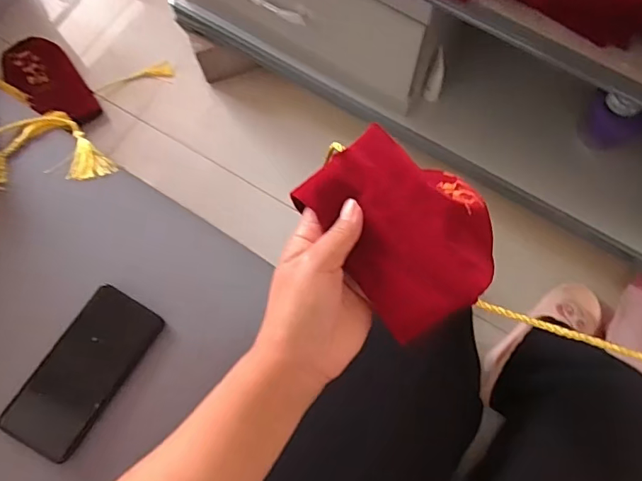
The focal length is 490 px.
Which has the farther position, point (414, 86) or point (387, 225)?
point (414, 86)

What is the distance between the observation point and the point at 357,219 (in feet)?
1.09

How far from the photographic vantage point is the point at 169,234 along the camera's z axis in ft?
1.74

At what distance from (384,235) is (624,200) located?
715 mm

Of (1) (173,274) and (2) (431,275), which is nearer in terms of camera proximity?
(2) (431,275)

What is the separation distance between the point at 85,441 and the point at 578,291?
31.96 inches

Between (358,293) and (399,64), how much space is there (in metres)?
0.52

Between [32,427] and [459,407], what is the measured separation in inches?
16.00

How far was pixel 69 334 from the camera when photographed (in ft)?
1.66

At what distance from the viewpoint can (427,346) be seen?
0.47m

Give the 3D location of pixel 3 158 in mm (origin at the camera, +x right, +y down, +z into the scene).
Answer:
(-348, -91, 571)

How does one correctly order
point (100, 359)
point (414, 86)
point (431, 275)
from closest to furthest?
point (431, 275)
point (100, 359)
point (414, 86)

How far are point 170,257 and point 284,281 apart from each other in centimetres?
25.1

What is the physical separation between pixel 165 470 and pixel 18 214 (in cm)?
37.3

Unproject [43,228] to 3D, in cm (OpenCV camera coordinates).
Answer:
(-29.2, -1.2, 54.5)

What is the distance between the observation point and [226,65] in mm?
1028

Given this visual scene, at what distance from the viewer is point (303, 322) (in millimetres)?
301

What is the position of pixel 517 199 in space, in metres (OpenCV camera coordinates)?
(0.368, -0.078, 0.902)

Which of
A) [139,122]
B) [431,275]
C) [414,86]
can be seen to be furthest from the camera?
[139,122]

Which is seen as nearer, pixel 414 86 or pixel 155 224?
pixel 155 224

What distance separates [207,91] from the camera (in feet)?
3.59

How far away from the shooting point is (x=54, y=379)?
494 mm

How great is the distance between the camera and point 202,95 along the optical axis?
3.600 feet
